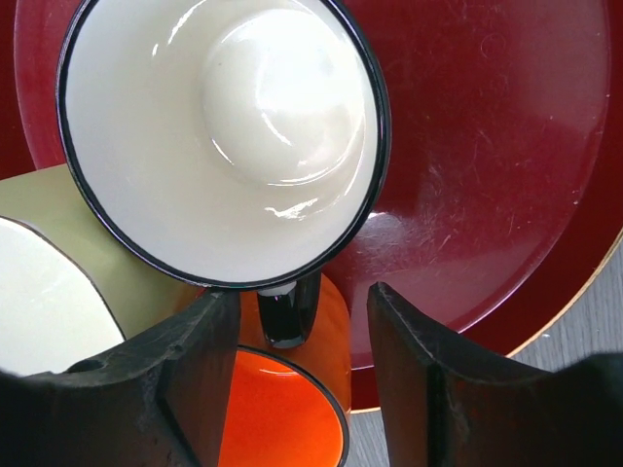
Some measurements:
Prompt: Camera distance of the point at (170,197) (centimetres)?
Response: 12.6 cm.

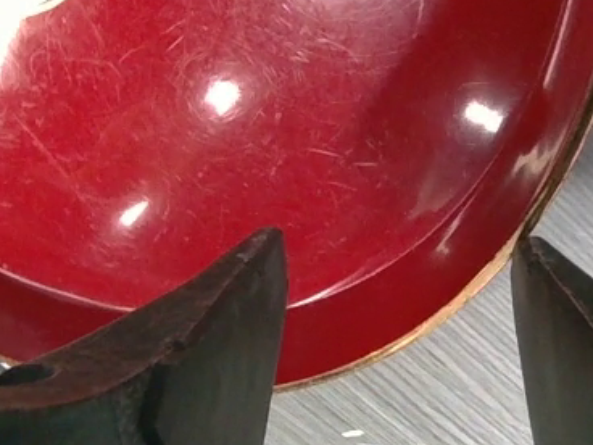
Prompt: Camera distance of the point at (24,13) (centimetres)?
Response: 18.4 cm.

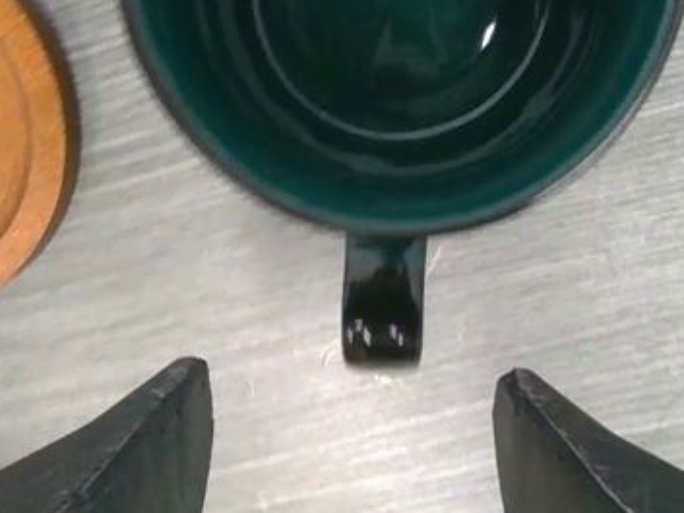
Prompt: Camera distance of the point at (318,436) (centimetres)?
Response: 25.2 cm.

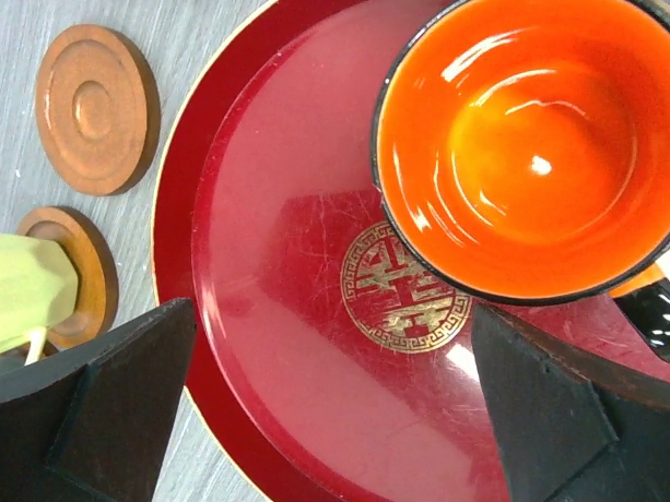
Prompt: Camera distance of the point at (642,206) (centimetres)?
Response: 12.7 cm.

